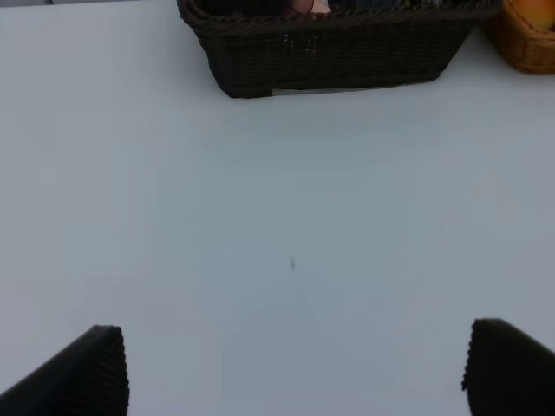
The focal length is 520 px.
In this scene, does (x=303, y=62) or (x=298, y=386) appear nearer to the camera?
(x=298, y=386)

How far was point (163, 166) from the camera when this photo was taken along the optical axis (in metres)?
0.46

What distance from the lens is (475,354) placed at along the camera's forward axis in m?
0.12

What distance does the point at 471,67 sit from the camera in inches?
21.70

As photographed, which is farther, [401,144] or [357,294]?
[401,144]

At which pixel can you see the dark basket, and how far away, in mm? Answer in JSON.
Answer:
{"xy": [339, 57], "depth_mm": 470}

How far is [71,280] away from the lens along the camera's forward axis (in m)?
0.39

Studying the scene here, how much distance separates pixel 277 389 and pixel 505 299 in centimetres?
18.2

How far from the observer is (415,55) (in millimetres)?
481

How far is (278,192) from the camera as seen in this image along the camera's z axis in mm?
444

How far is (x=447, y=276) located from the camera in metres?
0.40

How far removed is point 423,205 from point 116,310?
0.839 ft

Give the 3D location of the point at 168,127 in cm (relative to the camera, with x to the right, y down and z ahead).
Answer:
(-10.4, -7.7, 48.4)

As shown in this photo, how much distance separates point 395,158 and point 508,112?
0.13 metres

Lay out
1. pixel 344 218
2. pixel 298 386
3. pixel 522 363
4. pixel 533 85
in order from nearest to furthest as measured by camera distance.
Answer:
pixel 522 363
pixel 298 386
pixel 344 218
pixel 533 85

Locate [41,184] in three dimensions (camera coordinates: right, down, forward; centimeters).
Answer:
(-19.9, -2.2, 43.8)

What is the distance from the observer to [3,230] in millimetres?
409

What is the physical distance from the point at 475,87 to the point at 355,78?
0.424ft
